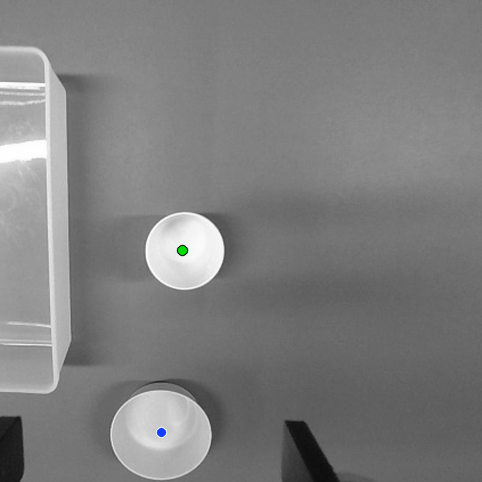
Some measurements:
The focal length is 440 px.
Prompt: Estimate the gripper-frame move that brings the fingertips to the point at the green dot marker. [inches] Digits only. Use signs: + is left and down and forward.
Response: [-0.5, -2.5, +14.0]

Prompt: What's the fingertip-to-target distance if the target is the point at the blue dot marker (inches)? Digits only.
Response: 16.8

